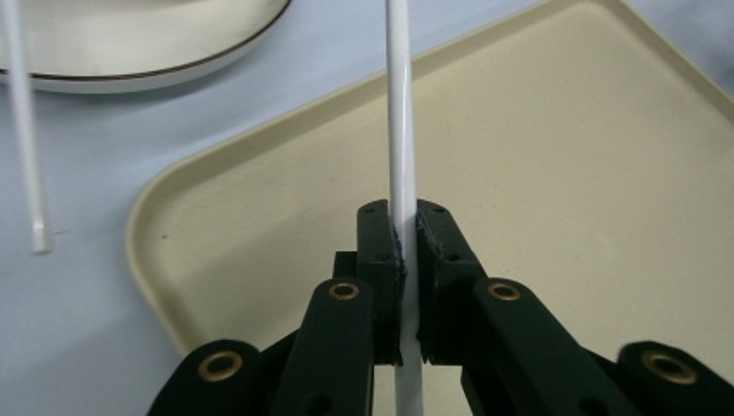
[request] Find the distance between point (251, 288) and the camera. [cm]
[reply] 14.7 cm
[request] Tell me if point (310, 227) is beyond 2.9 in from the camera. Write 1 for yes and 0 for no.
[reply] 1
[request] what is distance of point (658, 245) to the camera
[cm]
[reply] 21.5 cm
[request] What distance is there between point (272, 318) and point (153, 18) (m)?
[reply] 0.153 m
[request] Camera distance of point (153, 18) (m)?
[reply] 0.179 m
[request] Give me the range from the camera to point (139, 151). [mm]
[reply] 162 mm
